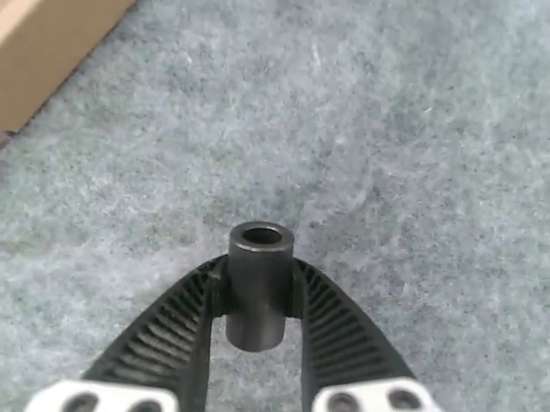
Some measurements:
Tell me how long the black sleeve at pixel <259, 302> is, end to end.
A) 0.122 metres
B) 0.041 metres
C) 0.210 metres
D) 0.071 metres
B) 0.041 metres
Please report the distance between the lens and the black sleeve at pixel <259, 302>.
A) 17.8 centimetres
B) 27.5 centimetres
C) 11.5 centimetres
C) 11.5 centimetres
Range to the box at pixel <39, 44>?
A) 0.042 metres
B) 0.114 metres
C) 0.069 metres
B) 0.114 metres
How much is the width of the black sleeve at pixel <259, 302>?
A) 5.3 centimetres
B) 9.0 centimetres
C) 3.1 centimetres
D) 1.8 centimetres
D) 1.8 centimetres
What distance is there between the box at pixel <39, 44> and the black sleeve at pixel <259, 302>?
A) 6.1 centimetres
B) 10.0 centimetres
B) 10.0 centimetres
